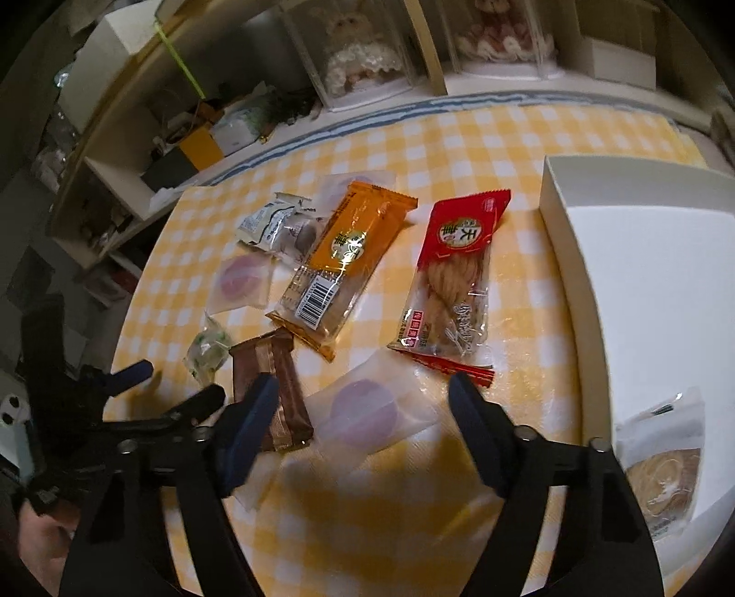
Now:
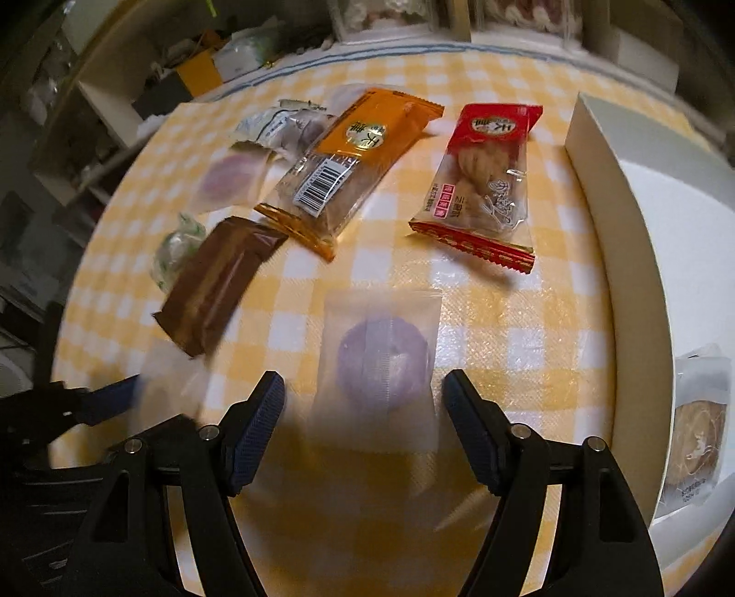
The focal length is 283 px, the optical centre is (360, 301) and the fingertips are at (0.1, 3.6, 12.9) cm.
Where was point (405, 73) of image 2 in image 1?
[386, 150]
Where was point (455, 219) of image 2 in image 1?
[423, 347]
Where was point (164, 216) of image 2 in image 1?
[189, 309]
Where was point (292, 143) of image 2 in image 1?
[289, 247]
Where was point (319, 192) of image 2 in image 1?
[314, 308]
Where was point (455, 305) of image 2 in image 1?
[432, 398]
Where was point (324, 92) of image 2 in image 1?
[314, 179]
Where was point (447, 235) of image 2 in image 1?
[419, 357]
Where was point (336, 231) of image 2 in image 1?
[334, 333]
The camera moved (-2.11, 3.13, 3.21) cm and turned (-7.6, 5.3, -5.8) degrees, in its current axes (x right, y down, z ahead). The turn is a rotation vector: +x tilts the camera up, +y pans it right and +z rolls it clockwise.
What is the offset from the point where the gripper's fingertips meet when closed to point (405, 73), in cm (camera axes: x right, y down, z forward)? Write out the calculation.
In image 1: (386, 150)
Lens distortion: too large to triangulate
Estimated depth: about 18.6 cm
Right of the camera: about 4.0 cm
Down from the camera: about -20.1 cm
From the fingertips = (right, down, depth) - fingertips = (4.0, -20.1, 18.6) - (0.1, 3.6, 12.9) = (3.9, -23.7, 5.7) cm
Between the fingers? no
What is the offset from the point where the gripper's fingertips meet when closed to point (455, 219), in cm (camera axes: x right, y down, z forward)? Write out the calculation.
In image 1: (423, 347)
Lens distortion: too large to triangulate
Estimated depth: about 11.5 cm
Right of the camera: about 4.2 cm
Down from the camera: about -3.6 cm
From the fingertips = (right, down, depth) - fingertips = (4.2, -3.6, 11.5) - (0.1, 3.6, 12.9) = (4.1, -7.2, -1.4) cm
Between the fingers? no
